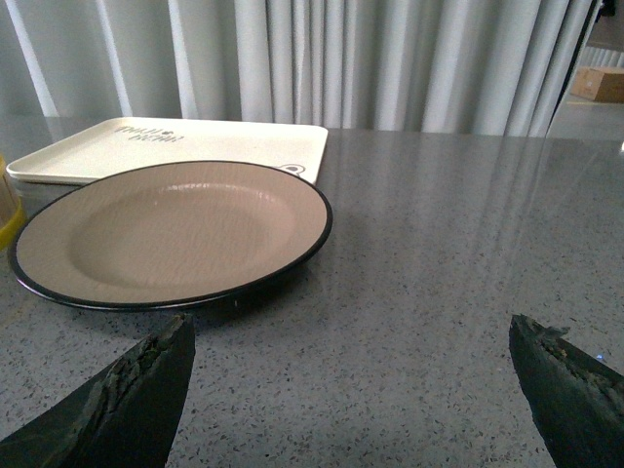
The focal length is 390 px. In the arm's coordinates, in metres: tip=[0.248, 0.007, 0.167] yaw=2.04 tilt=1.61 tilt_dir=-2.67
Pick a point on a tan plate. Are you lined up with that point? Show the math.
Tan plate: pixel (178, 234)
Spot straight below the gripper: below the picture
Gap right in the picture ≈ -0.123 m
Gap up in the picture ≈ 0.211 m
Picture right, in the arm's axes = (cos(yaw), sin(yaw)) = (cos(2.04), sin(2.04)) = (-0.452, 0.892)
Picture up, in the arm's axes = (-sin(yaw), cos(yaw)) = (-0.892, -0.452)
Move = gap right · picture right + gap up · picture up = -0.123 · (-0.452, 0.892) + 0.211 · (-0.892, -0.452) = (-0.133, -0.205) m
Goal = tip + move = (0.248, 0.007) + (-0.133, -0.205) = (0.115, -0.198) m
Length of the move = √((-0.133)² + (-0.205)²) = 0.244 m
Lined up (within 0.02 m)? 0.244 ≥ 0.02, so no
